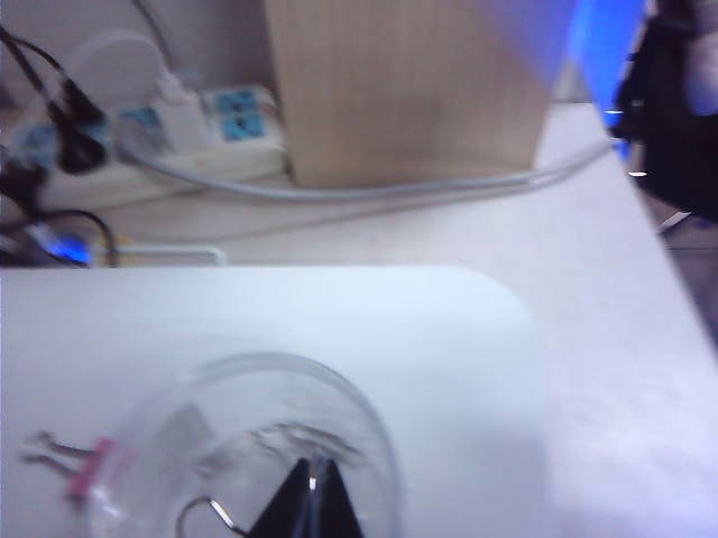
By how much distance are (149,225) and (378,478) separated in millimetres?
290

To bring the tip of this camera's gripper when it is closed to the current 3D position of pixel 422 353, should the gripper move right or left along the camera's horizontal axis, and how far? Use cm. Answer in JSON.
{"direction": "right", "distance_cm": 3.7}

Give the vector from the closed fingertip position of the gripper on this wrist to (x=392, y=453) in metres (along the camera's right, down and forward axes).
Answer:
(0.020, 0.045, 0.135)

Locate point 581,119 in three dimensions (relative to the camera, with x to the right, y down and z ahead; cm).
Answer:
(20.3, -14.4, 48.8)

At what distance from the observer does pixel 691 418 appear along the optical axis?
0.30 m

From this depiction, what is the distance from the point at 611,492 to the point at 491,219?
8.31 inches

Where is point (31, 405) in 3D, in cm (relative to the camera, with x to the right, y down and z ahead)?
(-16.4, 6.6, 24.8)

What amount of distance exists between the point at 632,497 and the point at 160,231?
0.37 m

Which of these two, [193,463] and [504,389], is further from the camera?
[504,389]

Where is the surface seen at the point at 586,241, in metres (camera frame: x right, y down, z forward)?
(0.165, -0.022, 0.389)

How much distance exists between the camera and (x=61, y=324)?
0.28 metres

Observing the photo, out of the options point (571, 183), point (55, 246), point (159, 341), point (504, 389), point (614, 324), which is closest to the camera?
point (504, 389)

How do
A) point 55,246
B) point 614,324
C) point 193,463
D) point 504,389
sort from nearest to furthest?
point 193,463 → point 504,389 → point 614,324 → point 55,246

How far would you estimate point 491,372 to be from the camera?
256mm

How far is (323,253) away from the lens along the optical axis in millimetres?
389

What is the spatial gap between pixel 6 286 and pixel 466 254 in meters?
0.30

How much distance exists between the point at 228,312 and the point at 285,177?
18.8 centimetres

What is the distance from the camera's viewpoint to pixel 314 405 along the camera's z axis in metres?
0.25

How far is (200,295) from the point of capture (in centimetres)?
29.0

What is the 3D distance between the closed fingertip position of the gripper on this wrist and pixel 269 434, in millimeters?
150

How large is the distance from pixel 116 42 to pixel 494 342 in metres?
0.43

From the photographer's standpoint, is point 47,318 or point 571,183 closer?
point 47,318

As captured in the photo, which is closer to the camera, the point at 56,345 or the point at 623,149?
the point at 56,345

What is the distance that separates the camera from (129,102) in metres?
0.46

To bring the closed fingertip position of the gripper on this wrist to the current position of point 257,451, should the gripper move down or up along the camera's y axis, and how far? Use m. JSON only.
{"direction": "down", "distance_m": 0.044}

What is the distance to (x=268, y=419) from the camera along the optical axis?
241 millimetres

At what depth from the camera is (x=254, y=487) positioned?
220mm
